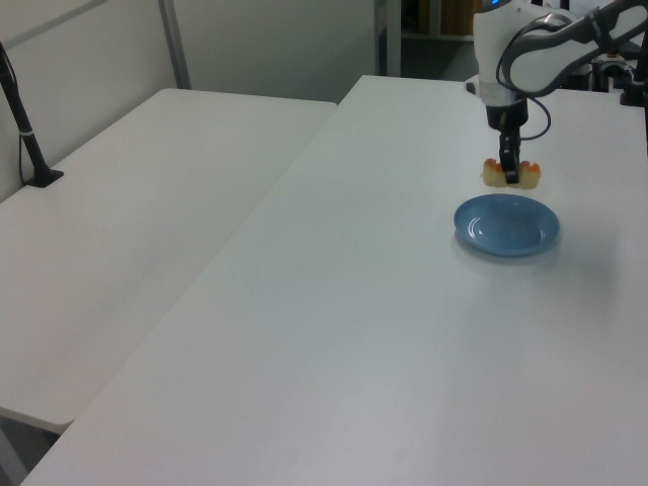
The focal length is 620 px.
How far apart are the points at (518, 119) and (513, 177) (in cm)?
12.5
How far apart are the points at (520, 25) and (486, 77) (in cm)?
10.4
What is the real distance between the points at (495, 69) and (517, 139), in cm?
15.9
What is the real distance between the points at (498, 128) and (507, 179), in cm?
12.3
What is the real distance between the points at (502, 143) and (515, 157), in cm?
4.7
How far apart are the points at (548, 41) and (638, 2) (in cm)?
12.8
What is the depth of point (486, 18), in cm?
103.5
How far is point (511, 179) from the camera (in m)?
1.22
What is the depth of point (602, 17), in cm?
88.6
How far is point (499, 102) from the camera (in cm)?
111.6
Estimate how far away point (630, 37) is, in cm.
88.8
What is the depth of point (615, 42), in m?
0.90
